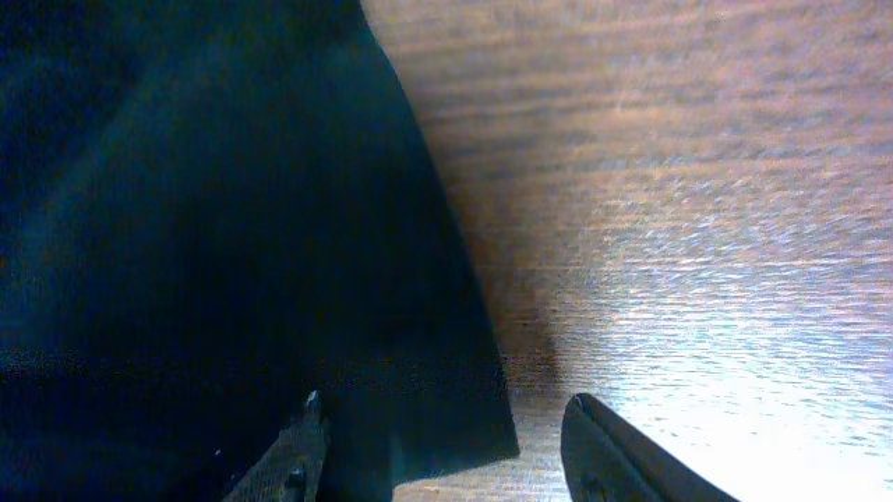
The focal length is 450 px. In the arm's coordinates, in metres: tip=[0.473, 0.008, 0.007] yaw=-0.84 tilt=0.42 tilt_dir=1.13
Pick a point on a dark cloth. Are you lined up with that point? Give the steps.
Dark cloth: pixel (237, 274)
Where the gripper would land: (448, 400)
Gap right in the image ≈ -0.050 m
Gap up in the image ≈ 0.029 m
Image right, in the arm's axes = (cos(yaw), sin(yaw)) = (cos(-0.84), sin(-0.84)) = (0.667, -0.745)
Image up, in the arm's axes = (-sin(yaw), cos(yaw)) = (0.745, 0.667)
Move = gap right × image right + gap up × image up = -0.050 × (0.667, -0.745) + 0.029 × (0.745, 0.667) = (-0.012, 0.057) m
Goal = tip + move = (0.473, 0.008) + (-0.012, 0.057) = (0.461, 0.065) m
Length of the move = √((-0.012)² + 0.057²) = 0.058 m
Lined up (within 0.02 m)? 0.058 ≥ 0.02, so no
